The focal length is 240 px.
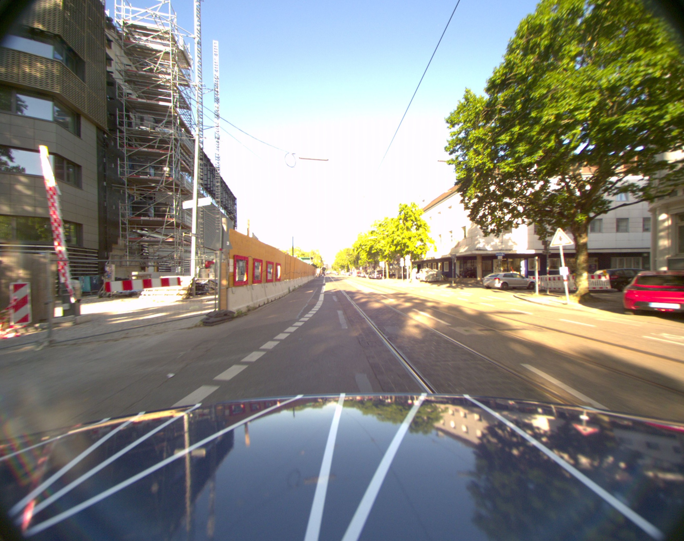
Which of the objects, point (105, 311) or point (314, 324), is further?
point (105, 311)

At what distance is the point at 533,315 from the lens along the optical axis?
9.45 meters

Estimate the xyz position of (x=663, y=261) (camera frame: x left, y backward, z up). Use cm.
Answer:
(-1591, -1192, 58)

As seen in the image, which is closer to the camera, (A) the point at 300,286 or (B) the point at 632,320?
(B) the point at 632,320

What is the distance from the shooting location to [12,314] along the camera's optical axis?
5.98 m

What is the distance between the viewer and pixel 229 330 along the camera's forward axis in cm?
704

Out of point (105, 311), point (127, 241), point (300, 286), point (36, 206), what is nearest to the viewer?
point (105, 311)

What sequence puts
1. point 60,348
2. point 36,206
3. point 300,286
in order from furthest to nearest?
point 300,286 → point 36,206 → point 60,348

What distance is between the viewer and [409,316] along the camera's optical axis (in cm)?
921

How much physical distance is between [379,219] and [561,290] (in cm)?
3373

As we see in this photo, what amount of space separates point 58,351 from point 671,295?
16.0 metres

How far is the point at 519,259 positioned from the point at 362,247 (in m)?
26.0

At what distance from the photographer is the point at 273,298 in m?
13.0

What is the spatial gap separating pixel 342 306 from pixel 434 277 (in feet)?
67.3

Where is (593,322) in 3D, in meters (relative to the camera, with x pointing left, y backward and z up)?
(-8.58, -8.26, -1.69)

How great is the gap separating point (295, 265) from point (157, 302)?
36.6ft

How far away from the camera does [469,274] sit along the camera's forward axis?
97.1ft

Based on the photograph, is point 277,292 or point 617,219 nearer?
point 277,292

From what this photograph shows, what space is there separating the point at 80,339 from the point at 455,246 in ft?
107

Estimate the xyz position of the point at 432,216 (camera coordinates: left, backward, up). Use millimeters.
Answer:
(-13750, -37097, 8677)

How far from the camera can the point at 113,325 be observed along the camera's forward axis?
25.1ft

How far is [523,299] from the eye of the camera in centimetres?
1390

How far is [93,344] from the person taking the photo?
567 centimetres
